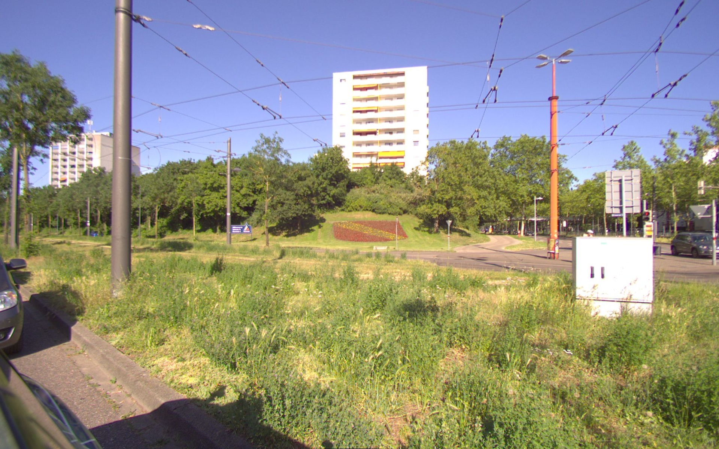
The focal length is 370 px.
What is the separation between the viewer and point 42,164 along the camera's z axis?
25390 mm

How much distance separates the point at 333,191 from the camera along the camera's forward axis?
52762 millimetres

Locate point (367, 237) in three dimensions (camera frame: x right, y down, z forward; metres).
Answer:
(1.55, 1.67, 44.29)

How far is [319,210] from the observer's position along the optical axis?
55.0 meters

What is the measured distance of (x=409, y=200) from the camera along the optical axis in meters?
53.5

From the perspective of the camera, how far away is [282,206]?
47334 mm

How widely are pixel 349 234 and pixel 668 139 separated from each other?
3981cm

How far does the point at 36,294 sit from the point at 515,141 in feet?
254

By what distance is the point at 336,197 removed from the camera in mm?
52607

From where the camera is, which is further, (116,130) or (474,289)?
(474,289)

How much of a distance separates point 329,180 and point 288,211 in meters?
11.1

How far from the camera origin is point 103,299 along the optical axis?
6411mm

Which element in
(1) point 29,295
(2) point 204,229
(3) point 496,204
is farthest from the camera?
(3) point 496,204

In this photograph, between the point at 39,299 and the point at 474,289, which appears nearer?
the point at 39,299

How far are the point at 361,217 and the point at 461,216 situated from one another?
13719 mm

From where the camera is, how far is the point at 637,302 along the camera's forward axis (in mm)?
6336

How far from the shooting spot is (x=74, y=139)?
52.1ft

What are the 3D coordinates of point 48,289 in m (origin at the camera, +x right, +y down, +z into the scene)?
(-6.71, 1.41, 8.20)

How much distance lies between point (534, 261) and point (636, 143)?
45.7 metres

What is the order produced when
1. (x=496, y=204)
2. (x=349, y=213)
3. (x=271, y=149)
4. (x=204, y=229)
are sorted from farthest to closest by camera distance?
(x=496, y=204), (x=204, y=229), (x=349, y=213), (x=271, y=149)

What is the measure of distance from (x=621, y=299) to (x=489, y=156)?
72098 mm

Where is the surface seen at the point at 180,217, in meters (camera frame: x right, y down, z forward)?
(-27.96, -0.89, 60.22)

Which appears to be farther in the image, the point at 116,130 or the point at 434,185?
the point at 434,185
